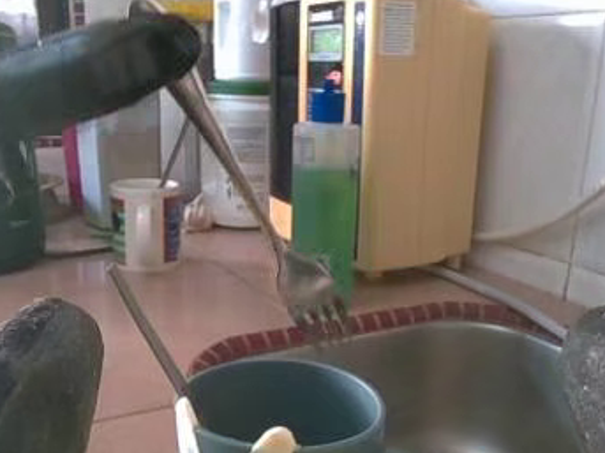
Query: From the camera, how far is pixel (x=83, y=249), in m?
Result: 0.852 m
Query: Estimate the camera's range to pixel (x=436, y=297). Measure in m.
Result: 0.714 m
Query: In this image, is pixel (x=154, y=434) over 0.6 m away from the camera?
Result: No
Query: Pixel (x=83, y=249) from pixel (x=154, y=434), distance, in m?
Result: 0.465 m
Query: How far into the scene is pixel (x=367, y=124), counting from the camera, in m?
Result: 0.693 m
